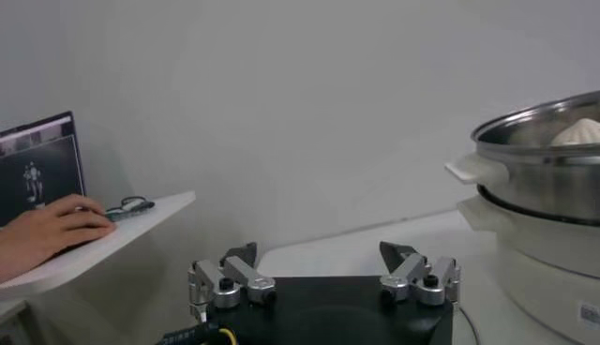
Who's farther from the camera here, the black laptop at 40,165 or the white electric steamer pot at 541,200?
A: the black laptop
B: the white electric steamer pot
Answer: A: the black laptop
